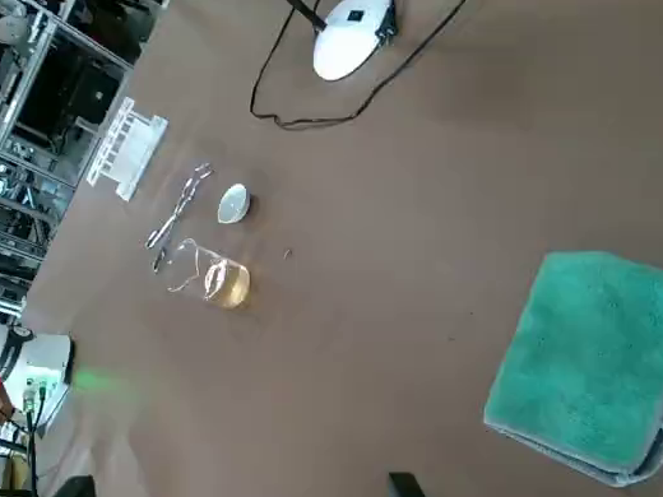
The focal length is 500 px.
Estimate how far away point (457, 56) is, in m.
0.550
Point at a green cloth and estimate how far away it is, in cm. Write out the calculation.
Pixel: (582, 386)
Opposite edges: (563, 453), (627, 261)
Size in the image = √((627 - 563)² + (453 - 261)²) = 202 px
True size ≈ 14.1 cm
Depth = focal length × true size / size in the image = 500 × 14.1 / 202 = 34.9 cm
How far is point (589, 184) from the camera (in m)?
0.397
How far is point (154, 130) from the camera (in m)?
1.189
